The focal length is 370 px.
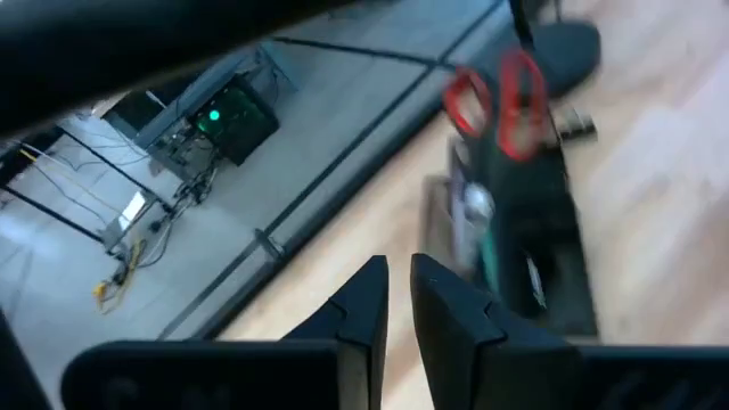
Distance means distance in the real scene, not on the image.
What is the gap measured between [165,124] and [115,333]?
1.440 metres

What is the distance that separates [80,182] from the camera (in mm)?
2873

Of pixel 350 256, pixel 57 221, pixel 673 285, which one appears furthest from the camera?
pixel 57 221

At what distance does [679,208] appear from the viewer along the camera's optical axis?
12.33 inches

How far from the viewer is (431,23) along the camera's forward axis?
2733 mm

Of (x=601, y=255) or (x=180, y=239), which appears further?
(x=180, y=239)

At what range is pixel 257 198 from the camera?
2.416 m

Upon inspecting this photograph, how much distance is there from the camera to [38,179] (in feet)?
9.139

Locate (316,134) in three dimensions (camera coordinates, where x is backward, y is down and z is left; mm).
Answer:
(-2558, -509, 352)

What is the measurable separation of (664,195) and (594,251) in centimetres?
8.1

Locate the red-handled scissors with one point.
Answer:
(507, 105)

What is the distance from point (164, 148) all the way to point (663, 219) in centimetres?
317.6

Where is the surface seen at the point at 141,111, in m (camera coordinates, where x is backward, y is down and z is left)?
(-2.667, -0.710, 1.641)

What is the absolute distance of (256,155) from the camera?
9.271ft

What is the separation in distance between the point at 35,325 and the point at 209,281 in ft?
6.100

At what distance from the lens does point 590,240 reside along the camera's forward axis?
333 millimetres

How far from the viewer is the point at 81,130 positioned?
8.994ft

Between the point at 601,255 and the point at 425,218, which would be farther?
the point at 425,218
